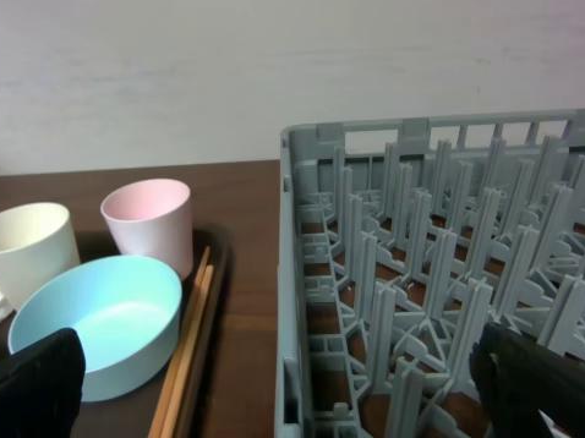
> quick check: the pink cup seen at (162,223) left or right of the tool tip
From what I can see, left.
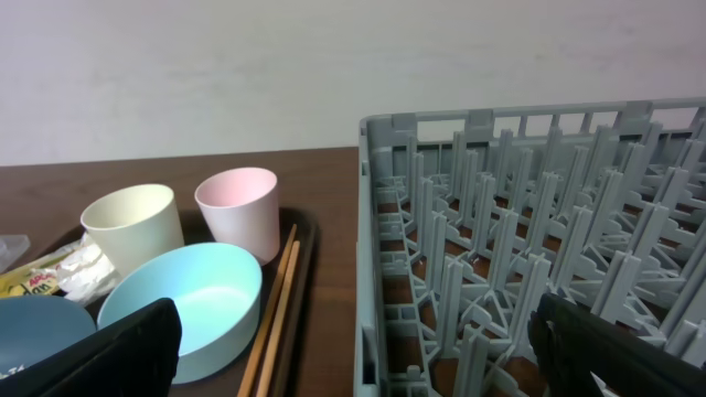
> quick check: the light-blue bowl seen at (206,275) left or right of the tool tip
From what I can see, left.
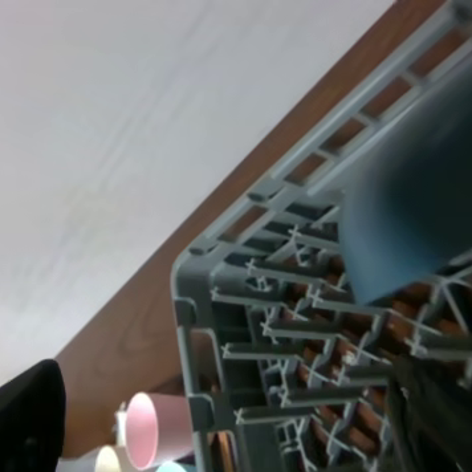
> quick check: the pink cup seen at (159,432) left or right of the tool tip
From what I can see, left.
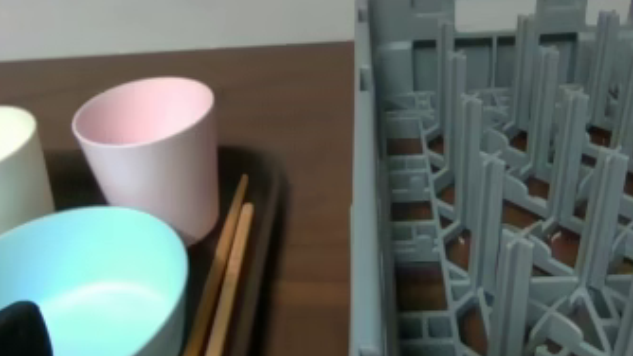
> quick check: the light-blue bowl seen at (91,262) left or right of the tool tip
From what I can see, left.
